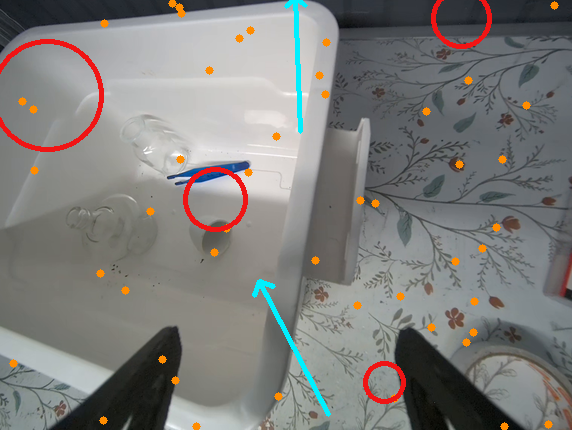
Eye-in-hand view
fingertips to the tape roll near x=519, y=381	25.2 centimetres.
